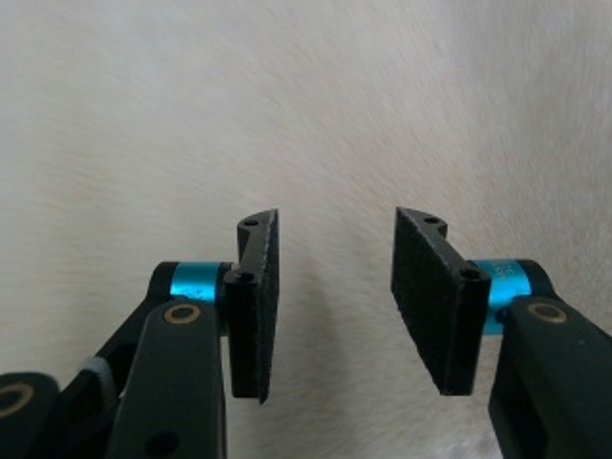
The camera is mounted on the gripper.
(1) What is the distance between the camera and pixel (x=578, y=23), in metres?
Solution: 0.186 metres
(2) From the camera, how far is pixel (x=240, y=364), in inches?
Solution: 3.0 inches
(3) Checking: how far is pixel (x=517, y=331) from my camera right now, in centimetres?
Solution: 6.7 centimetres
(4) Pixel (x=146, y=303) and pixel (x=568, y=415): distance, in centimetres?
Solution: 6.8 centimetres
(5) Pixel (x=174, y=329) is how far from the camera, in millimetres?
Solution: 66 millimetres
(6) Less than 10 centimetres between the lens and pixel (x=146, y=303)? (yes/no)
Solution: yes
